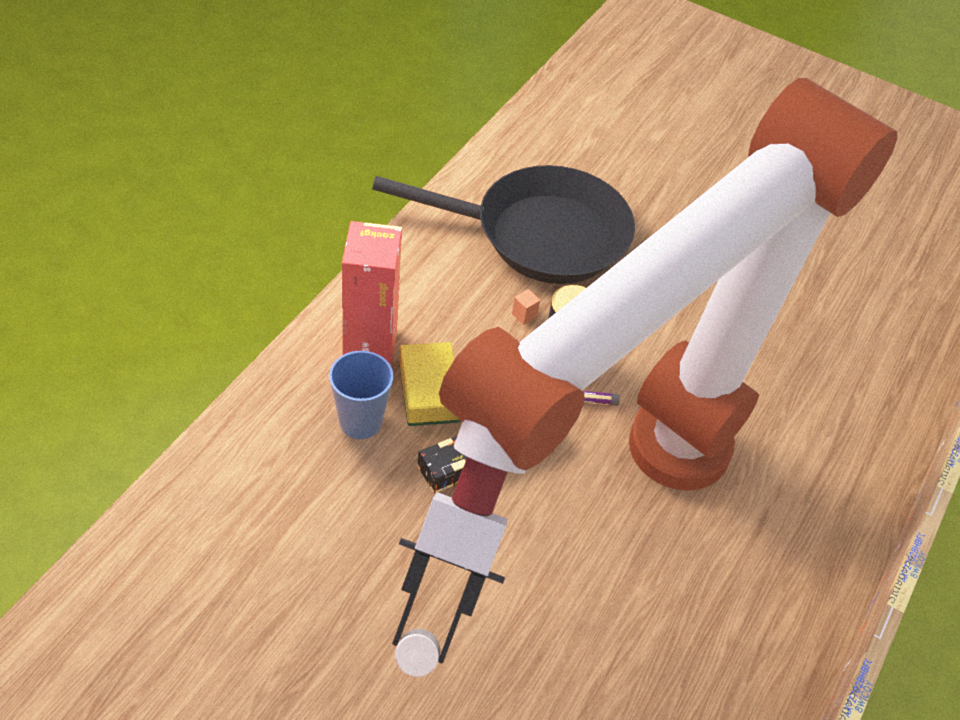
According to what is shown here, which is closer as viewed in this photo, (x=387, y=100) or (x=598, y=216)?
(x=598, y=216)

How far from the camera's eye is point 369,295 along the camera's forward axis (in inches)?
60.79

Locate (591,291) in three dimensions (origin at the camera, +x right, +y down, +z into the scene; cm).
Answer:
(11.7, -7.2, 125.0)

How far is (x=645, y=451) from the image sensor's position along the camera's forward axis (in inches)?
61.79

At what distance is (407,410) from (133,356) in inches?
51.05

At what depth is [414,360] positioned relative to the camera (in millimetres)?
1625

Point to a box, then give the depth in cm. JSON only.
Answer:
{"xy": [371, 288], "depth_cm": 153.3}

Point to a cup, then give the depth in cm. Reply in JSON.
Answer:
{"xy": [361, 384], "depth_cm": 158.8}

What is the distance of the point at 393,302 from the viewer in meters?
1.55

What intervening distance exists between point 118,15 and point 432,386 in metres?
2.36

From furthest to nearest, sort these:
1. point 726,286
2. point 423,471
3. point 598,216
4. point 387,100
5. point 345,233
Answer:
point 387,100 > point 345,233 > point 598,216 > point 423,471 > point 726,286

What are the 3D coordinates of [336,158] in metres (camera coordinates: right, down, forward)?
(-0.382, -0.537, 3.164)

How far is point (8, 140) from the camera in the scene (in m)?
3.10

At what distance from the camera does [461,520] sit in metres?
1.25

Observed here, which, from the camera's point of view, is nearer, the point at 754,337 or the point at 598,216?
the point at 754,337

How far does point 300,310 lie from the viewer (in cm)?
281.8

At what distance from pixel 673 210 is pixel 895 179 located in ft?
1.34

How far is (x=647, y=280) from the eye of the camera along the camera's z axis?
1.23 metres

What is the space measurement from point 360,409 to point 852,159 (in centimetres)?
66.9
